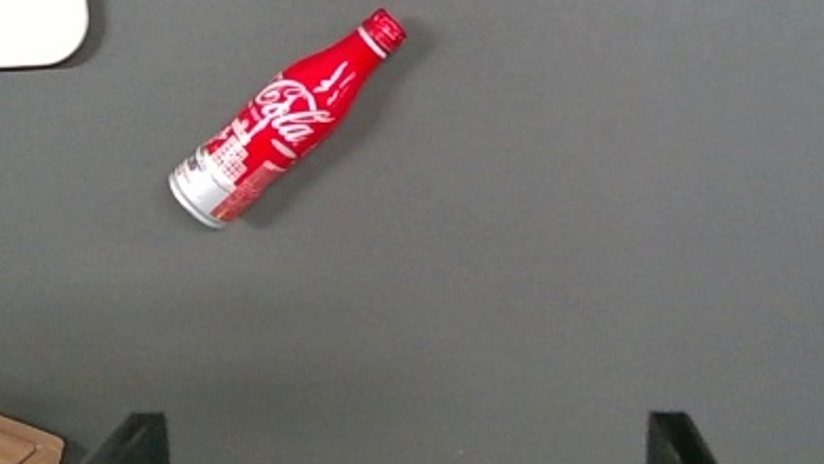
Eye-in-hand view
For a two-finger grasp, how wide is the bottle? Roughly is fine. The true width of the bottle is 5 cm.
What's the real length of the bottle, longest dimension? Roughly is fine. From one end to the other, the bottle is roughly 19 cm.
